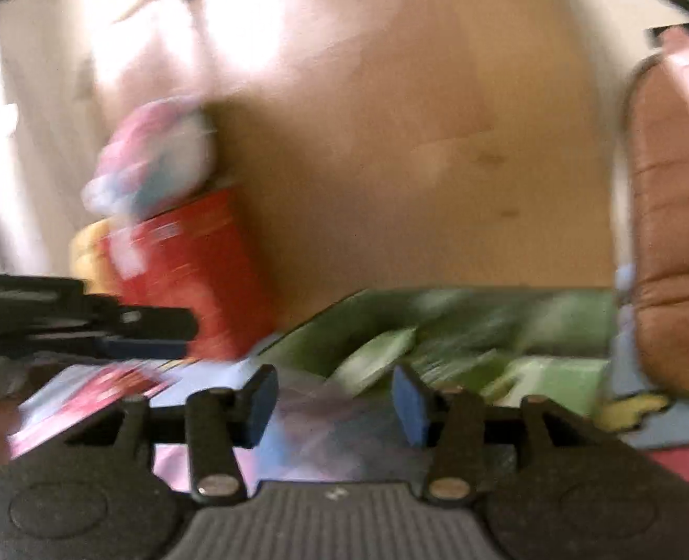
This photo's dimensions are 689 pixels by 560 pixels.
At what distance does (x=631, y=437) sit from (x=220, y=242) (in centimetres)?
44.5

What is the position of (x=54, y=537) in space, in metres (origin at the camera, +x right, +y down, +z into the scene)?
(-0.042, 0.038, 0.036)

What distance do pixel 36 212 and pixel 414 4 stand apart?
2.591 feet

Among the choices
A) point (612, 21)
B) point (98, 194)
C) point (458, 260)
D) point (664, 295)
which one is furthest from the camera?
point (98, 194)

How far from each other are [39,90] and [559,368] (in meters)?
1.01

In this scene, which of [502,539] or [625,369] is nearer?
[502,539]

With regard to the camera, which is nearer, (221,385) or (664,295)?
(664,295)

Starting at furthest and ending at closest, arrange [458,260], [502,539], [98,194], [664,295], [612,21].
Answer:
1. [98,194]
2. [458,260]
3. [664,295]
4. [612,21]
5. [502,539]

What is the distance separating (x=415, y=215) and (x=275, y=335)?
0.24 m

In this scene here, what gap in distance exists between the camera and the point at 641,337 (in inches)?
10.10

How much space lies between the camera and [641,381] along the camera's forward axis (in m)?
0.21

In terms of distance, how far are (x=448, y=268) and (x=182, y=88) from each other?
16.60 inches

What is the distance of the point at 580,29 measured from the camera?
0.765 feet

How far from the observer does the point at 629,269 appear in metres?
0.30

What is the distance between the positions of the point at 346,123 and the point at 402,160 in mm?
69

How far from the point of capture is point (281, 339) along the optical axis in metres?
0.26

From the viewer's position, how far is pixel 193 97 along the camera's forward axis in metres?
0.43

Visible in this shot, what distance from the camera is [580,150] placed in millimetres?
276

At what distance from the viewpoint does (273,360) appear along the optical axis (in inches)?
9.68

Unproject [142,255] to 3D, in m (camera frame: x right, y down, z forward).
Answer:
(-0.244, -0.030, 0.428)

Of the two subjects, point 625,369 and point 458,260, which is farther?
point 458,260

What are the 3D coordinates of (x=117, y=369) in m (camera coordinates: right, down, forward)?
(-0.342, 0.134, 0.506)

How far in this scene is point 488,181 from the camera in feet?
1.09
